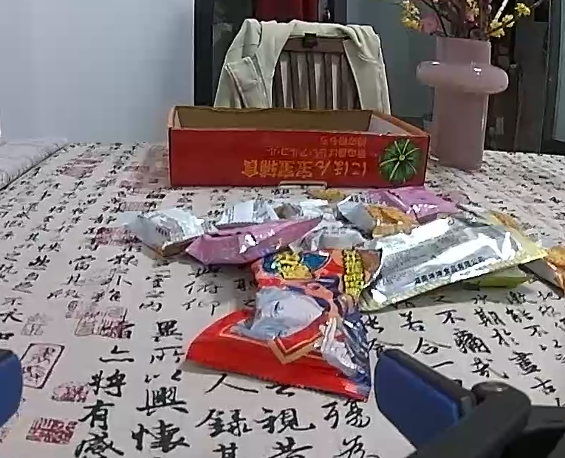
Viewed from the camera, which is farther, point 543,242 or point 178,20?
point 178,20

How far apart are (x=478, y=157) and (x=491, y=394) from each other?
798 mm

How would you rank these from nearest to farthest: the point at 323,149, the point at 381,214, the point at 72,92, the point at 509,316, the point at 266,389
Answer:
1. the point at 266,389
2. the point at 509,316
3. the point at 381,214
4. the point at 323,149
5. the point at 72,92

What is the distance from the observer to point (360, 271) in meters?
0.358

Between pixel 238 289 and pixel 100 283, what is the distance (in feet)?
0.330

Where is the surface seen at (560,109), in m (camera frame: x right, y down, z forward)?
(1.395, -0.573, 2.453)

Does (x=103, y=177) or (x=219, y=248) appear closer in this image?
(x=219, y=248)

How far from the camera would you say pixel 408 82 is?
8.294 ft

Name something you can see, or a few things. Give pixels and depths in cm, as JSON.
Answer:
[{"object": "red packet", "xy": [295, 327], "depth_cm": 29.7}, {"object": "shallow red cardboard box", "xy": [295, 161], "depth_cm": 65.4}, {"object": "patterned tablecloth", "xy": [77, 320], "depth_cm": 33.3}]

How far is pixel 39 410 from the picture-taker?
0.246 metres

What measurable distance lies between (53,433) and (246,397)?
9.9cm

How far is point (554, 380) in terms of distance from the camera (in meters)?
0.297

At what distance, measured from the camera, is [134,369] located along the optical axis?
0.957 ft

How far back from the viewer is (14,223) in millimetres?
490

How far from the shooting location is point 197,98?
6.766 ft

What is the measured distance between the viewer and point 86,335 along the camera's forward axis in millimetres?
319

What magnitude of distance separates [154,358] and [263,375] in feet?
0.212

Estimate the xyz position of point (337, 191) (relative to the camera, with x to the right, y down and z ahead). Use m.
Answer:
(0.061, -0.041, 0.605)
